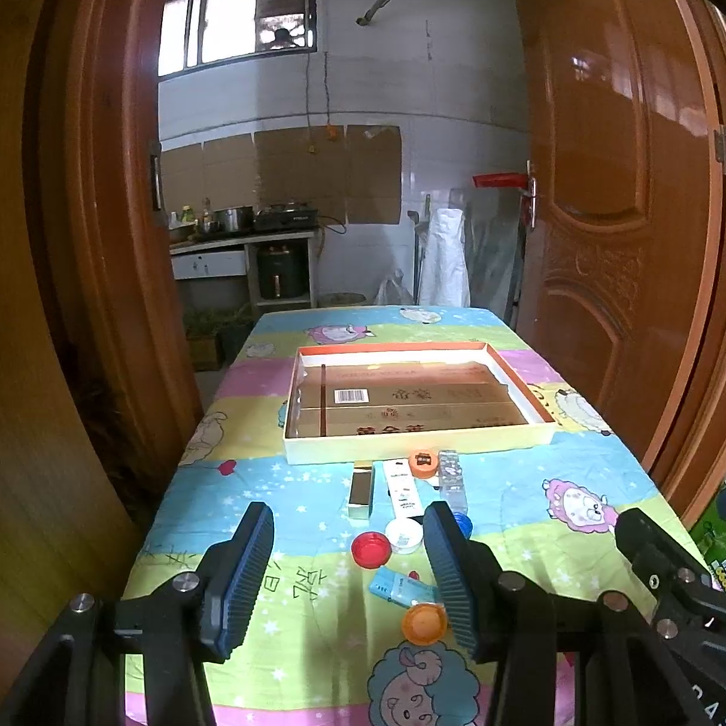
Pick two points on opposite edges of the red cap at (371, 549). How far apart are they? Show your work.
True size ≈ 3.0 cm
Endpoints: (352, 556), (389, 544)
Apparent size = √((389 - 352)² + (556 - 544)²) = 39 px
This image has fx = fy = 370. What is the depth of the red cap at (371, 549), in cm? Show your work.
Distance from the camera = focal length · true size / apparent size = 370 · 3.0 / 39 = 28.5 cm
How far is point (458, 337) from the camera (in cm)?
66.2
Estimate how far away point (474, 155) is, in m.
1.809
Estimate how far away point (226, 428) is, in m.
0.425
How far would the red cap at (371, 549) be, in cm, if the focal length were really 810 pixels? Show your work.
Distance from the camera = focal length · true size / apparent size = 810 · 3.0 / 39 = 62.3 cm
